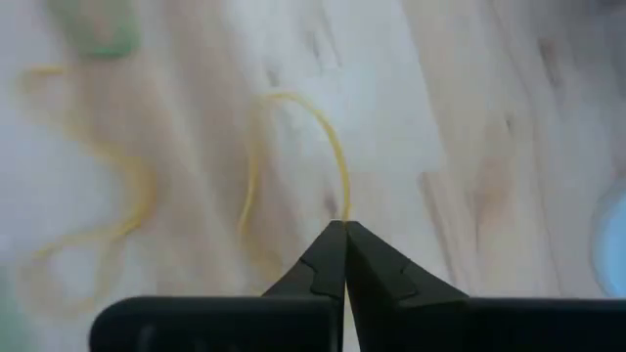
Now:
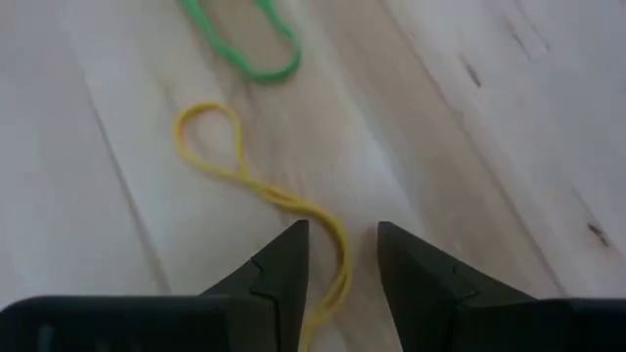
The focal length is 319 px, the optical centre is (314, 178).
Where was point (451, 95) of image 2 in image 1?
[248, 91]
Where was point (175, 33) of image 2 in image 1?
out of view
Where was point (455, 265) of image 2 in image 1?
on the gripper
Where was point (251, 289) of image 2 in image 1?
on the gripper
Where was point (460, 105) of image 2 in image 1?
[254, 100]
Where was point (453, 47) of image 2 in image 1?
[260, 50]
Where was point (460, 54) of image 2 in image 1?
[264, 57]
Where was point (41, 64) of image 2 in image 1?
out of view
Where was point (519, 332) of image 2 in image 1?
on the gripper
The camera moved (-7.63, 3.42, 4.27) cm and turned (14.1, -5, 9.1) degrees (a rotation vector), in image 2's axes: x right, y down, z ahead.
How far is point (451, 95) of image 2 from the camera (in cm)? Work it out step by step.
Same point in image 1: (248, 91)
Lens distortion: small
With the camera's turn undone = (248, 91) rotated by (-14.1, 5, -9.1) degrees = (272, 181)
Shift in x = 272 - 451 = -179 px
Pixels from centre = 272 - 314 = -42 px
Depth = (focal length · move right - pixels from centre · move ahead) / shift = (319 · (-7.63) - (-42) · 4.27) / (-179) = (-2433.97 - (-179.34)) / (-179) = -2254.63 / (-179) = 12.6 cm
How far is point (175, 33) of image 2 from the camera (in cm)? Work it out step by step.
Same point in image 1: out of view, so can't triangulate
Depth by eye ≈ 12.5 cm
